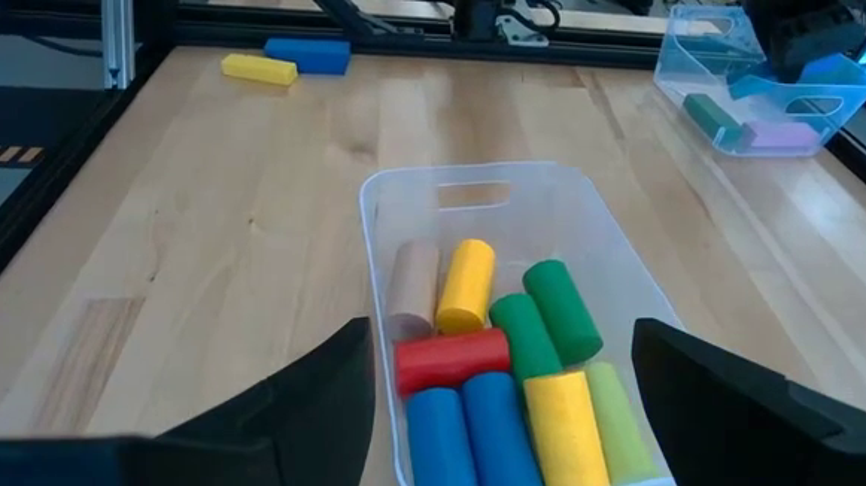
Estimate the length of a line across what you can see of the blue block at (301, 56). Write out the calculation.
Actual span: about 8.9 cm
Endpoints: (267, 55), (349, 58)
Span in pixels = sqrt((349 - 267)^2 + (58 - 55)^2) = 82 px
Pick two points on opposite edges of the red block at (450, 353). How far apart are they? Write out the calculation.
Actual span: about 2.7 cm
Endpoints: (447, 335), (456, 385)
Span in pixels = sqrt((456 - 447)^2 + (385 - 335)^2) = 51 px
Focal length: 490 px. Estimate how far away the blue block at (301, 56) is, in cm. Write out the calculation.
Distance from the camera = focal length * actual span / span in pixels = 490 * 8.9 / 82 = 53.2 cm
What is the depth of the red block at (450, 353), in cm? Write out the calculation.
Distance from the camera = focal length * actual span / span in pixels = 490 * 2.7 / 51 = 25.9 cm
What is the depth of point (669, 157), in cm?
47.7
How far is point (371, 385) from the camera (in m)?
0.096
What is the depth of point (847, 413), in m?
0.063
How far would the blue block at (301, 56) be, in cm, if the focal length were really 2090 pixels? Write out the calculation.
Distance from the camera = focal length * actual span / span in pixels = 2090 * 8.9 / 82 = 226.8 cm
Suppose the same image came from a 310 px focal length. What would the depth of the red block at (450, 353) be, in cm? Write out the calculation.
Distance from the camera = focal length * actual span / span in pixels = 310 * 2.7 / 51 = 16.4 cm
